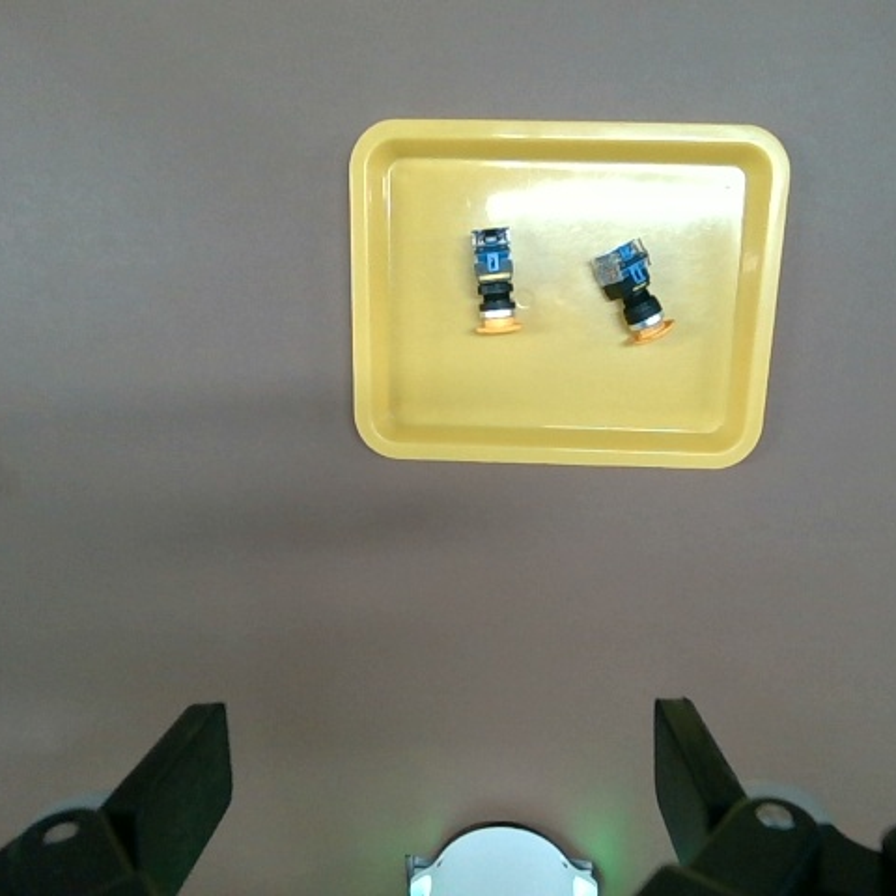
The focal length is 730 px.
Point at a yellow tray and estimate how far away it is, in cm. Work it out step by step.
Pixel: (562, 391)
Edges: (353, 289), (774, 297)
Apparent size = √((774 - 353)² + (297 - 289)²) = 421 px
Physical size ≈ 33.0 cm
Distance = focal length × physical size / apparent size = 730 × 33.0 / 421 = 57.2 cm
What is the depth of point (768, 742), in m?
0.677
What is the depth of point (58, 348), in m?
0.620
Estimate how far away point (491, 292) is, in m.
0.560
